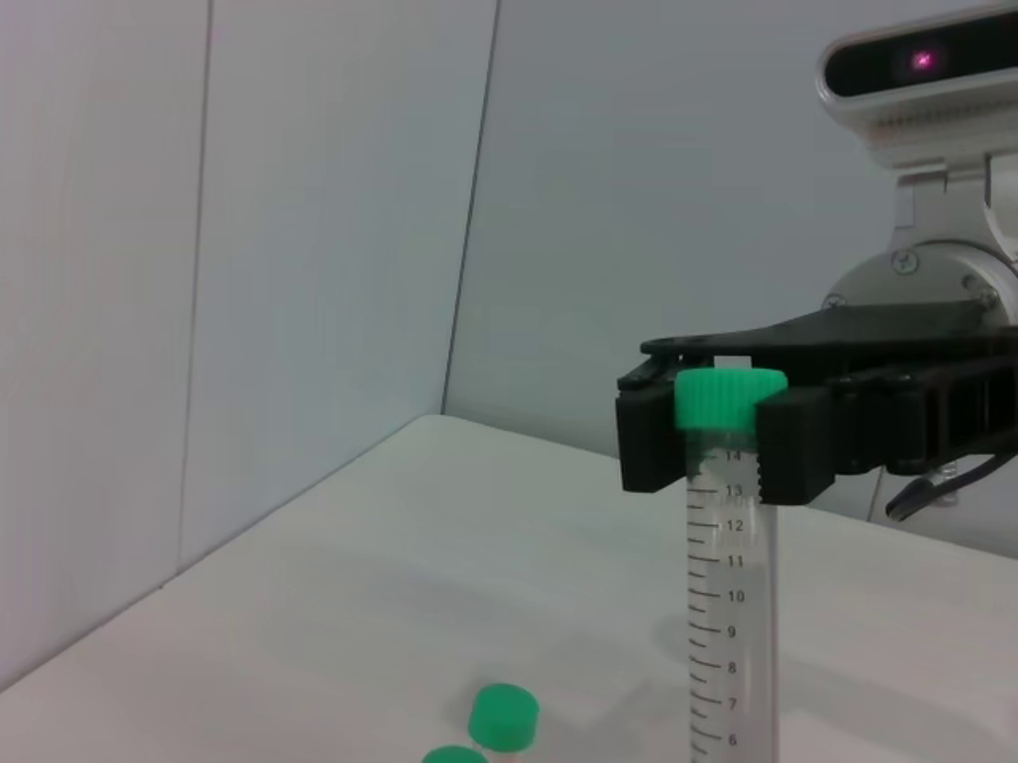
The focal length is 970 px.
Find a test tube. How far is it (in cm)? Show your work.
Position in the image: (503, 716)
Endpoints: (470, 723), (536, 723)
Size in pixels = 536 - 470 = 66 px
Actual size ≈ 2.1 cm
Depth = focal length × actual size / size in pixels = 970 × 2.1 / 66 = 30.9 cm
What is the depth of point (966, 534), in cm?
78.3
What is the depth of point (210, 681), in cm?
46.5
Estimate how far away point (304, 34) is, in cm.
52.5
